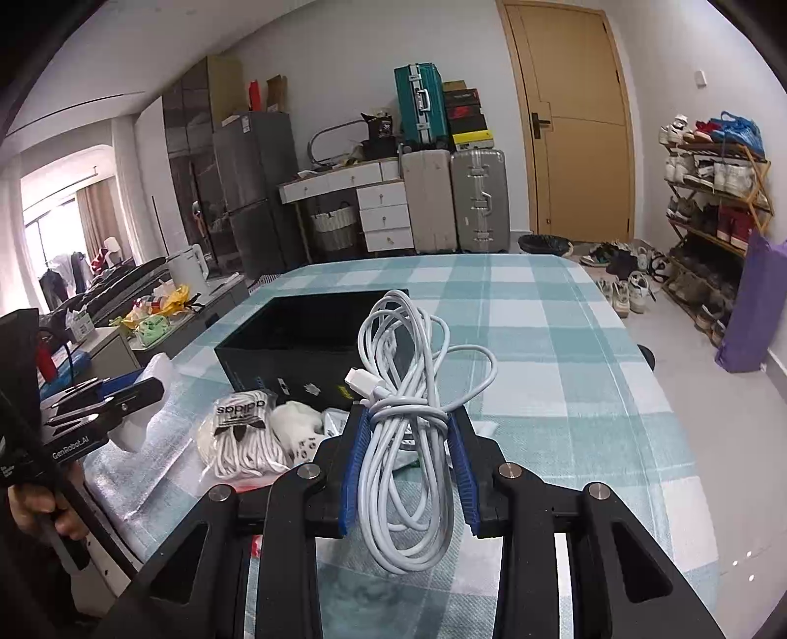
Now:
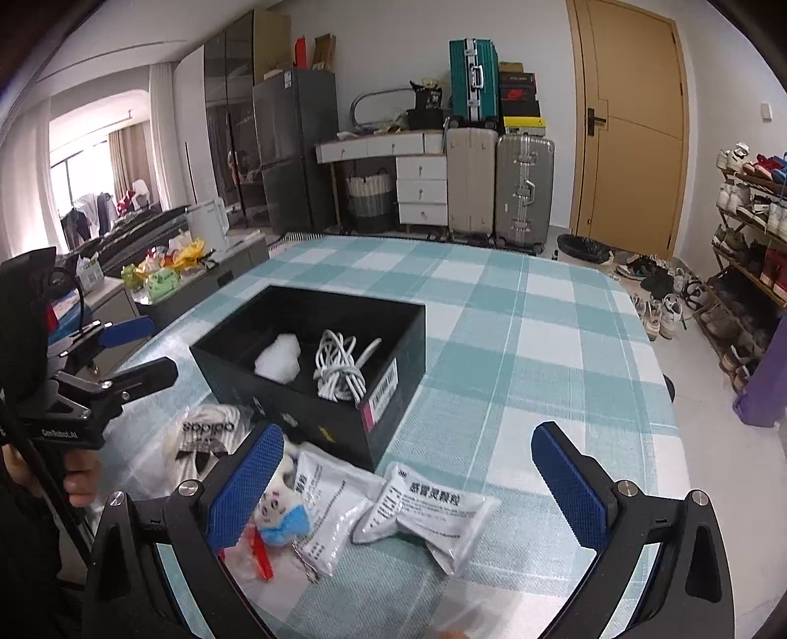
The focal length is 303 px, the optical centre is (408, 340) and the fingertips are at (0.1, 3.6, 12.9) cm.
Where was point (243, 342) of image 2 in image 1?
[260, 342]
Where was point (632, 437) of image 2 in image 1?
[600, 366]
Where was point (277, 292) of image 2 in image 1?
[282, 303]
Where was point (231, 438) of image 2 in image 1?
[263, 411]
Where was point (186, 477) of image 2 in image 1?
[226, 446]
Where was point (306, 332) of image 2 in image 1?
[311, 334]
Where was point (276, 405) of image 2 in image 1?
[300, 381]
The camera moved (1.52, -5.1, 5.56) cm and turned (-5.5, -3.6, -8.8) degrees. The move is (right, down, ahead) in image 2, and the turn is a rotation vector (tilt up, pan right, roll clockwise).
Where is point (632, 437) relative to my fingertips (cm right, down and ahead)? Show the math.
Match in image 1: (600, 366)
Lens distortion: too large to triangulate
Depth by eye ≈ 20.2 cm
Right of the camera ≈ 19.7 cm
Down from the camera ≈ 8.5 cm
Offset = (right, down, depth) - fingertips = (19.7, 8.5, 20.2) - (0.1, 3.6, 12.9) = (19.6, 4.9, 7.3) cm
Between the fingers? no
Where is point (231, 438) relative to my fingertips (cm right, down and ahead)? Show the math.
Match in image 1: (263, 411)
Lens distortion: too large to triangulate
Depth by eye ≈ 18.2 cm
Right of the camera ≈ -12.7 cm
Down from the camera ≈ 7.0 cm
Offset = (right, down, depth) - fingertips = (-12.7, 7.0, 18.2) - (0.1, 3.6, 12.9) = (-12.8, 3.4, 5.3) cm
Between the fingers? no
